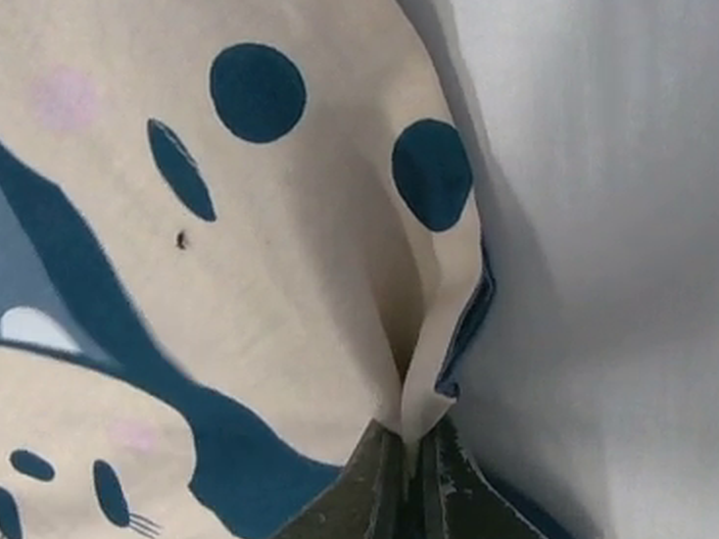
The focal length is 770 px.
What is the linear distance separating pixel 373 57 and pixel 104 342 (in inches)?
4.03

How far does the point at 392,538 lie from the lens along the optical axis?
86mm

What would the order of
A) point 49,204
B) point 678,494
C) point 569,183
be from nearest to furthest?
point 569,183, point 678,494, point 49,204

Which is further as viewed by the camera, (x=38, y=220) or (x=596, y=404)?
(x=38, y=220)

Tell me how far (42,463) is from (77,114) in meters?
0.12

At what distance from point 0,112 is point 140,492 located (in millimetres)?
104

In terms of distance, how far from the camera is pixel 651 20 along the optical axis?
89 millimetres

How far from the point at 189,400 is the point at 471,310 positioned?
0.260 feet

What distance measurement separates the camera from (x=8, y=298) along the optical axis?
0.19 meters

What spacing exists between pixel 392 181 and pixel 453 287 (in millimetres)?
19

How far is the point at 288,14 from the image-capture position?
111mm

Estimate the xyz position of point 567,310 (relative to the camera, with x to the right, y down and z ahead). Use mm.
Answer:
(32, 6, 117)

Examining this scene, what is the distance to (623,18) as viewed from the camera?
0.298ft

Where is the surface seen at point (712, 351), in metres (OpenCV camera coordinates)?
(0.052, 0.012, 0.109)

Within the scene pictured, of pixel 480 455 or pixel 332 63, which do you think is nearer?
pixel 332 63

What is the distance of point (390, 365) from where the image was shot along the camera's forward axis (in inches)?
5.29

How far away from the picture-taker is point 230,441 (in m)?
0.17

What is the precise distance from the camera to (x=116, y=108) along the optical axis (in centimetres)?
13.8

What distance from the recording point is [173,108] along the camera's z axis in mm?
131

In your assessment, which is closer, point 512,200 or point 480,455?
point 512,200

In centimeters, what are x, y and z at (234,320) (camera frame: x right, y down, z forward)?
(-2.4, 1.0, 15.2)

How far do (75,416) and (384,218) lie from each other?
120mm

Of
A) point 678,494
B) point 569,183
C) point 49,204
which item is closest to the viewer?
point 569,183
